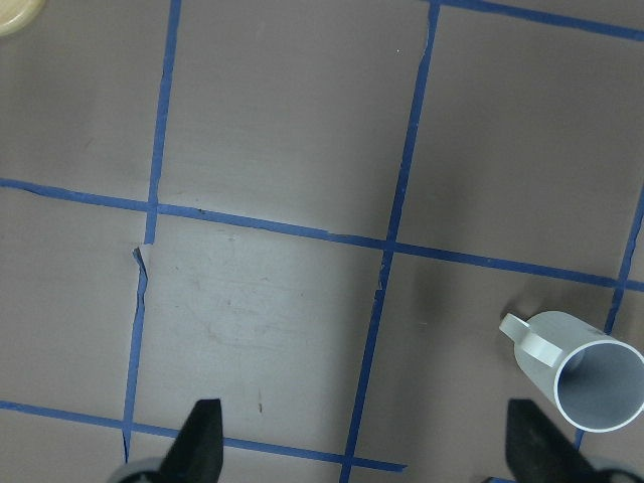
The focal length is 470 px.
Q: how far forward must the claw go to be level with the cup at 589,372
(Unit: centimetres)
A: roughly 29.2 centimetres
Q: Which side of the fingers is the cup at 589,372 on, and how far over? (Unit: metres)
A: right 0.247 metres
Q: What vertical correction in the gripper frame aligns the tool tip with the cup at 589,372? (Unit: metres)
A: down 0.104 metres
